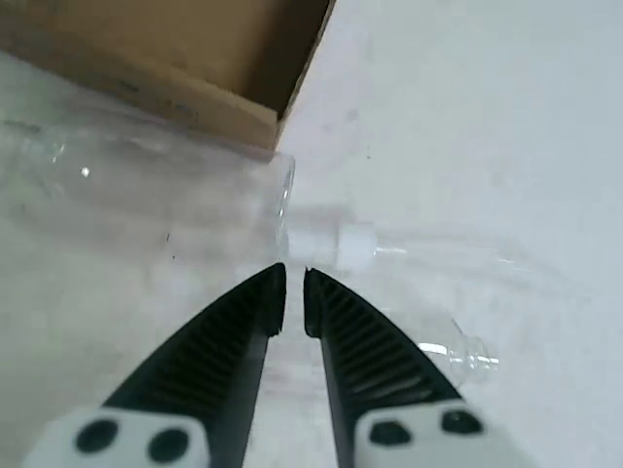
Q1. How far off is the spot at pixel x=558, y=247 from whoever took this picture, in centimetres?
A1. 23.9 centimetres

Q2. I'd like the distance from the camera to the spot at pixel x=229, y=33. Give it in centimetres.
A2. 22.1 centimetres

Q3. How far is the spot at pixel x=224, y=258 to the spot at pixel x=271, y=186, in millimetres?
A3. 42 millimetres

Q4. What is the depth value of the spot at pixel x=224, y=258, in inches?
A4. 8.1 inches

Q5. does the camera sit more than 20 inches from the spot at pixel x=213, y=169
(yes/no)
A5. no

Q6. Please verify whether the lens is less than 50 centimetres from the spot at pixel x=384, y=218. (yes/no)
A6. yes

